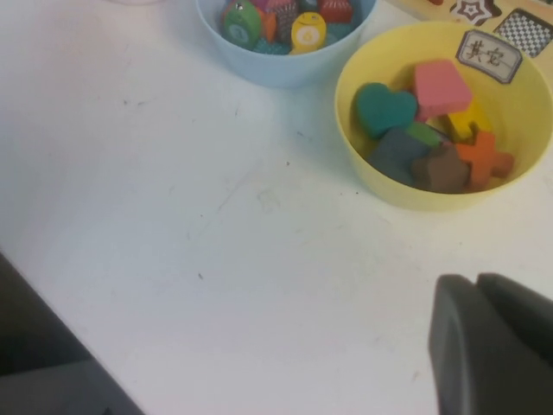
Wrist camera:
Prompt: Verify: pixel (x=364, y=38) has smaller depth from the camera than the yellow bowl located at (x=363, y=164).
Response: no

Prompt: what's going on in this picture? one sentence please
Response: a dark gripper is over a scuffed white table, with a blue bowl and a yellow bowl of small colorful pieces near the top.

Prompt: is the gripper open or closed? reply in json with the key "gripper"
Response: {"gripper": "closed"}

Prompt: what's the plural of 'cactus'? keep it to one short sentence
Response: the plural of 'cactus' is 'cacti' or 'cactuses'.

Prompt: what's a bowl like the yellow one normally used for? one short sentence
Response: it's normally used for holding food or small items.

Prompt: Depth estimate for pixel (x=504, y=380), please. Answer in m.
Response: 0.071

